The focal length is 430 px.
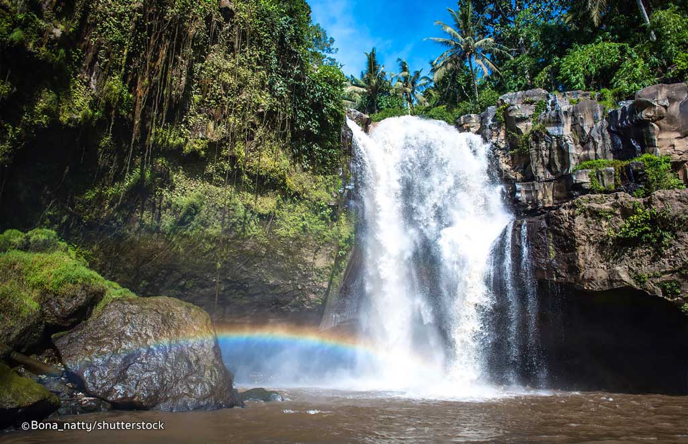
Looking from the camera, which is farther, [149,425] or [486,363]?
[486,363]

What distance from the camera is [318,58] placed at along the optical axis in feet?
48.0

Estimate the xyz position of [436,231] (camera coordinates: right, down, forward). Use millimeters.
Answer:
(3387, 345, 15914)

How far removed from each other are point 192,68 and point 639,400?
45.8ft

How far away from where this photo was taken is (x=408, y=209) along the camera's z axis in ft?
52.5

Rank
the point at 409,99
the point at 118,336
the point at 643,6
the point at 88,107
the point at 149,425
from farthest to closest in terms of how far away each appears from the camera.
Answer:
the point at 409,99 → the point at 643,6 → the point at 88,107 → the point at 118,336 → the point at 149,425

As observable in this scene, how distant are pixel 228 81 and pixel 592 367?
1341cm

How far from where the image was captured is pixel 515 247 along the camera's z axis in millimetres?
12930

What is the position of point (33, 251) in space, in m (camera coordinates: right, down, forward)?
(-6.62, 0.63, 9.25)

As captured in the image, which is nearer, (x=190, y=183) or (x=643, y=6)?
(x=190, y=183)

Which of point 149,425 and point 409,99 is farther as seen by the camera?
point 409,99

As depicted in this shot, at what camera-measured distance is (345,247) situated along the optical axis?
13.8 meters

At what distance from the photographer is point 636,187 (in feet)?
46.8

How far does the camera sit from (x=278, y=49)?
13.5 metres

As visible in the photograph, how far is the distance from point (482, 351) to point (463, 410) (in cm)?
487

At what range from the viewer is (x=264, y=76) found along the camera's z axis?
1313cm

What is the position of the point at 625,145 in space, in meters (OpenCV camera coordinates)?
(10.01, -2.72, 15.41)

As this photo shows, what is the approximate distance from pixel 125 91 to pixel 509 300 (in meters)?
11.7

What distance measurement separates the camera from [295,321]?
13812 millimetres

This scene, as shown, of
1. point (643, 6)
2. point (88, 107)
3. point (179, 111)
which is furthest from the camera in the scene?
point (643, 6)

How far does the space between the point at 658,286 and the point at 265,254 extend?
10.2 m

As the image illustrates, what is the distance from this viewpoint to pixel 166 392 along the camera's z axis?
769cm

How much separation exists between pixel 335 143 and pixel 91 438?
10632 mm
